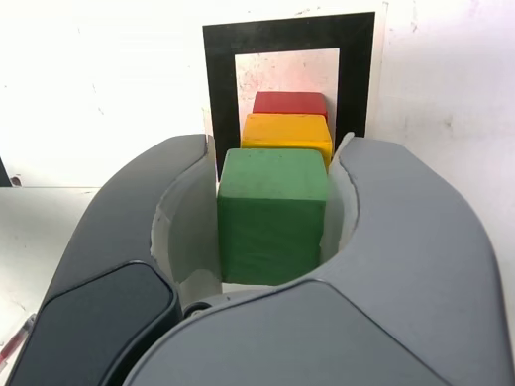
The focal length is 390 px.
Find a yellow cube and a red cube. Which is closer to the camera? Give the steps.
Yellow cube: at (266, 130), depth ≈ 18.3 cm
Red cube: at (268, 102), depth ≈ 22.3 cm
Compare the depths: 18.3 < 22.3
Closer to the camera: yellow cube
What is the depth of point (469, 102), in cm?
22.6
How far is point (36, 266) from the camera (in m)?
0.351
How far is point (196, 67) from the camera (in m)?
0.242
